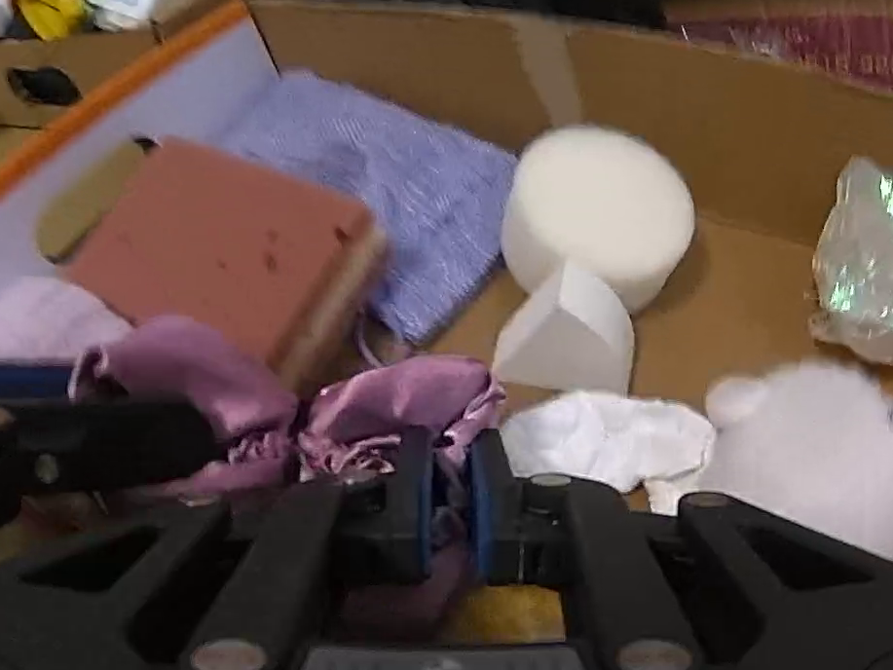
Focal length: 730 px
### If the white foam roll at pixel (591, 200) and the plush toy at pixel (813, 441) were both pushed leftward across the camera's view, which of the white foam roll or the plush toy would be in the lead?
The white foam roll.

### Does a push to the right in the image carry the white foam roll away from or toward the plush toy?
Toward.

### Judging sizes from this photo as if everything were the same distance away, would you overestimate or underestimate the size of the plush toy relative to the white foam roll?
Overestimate.

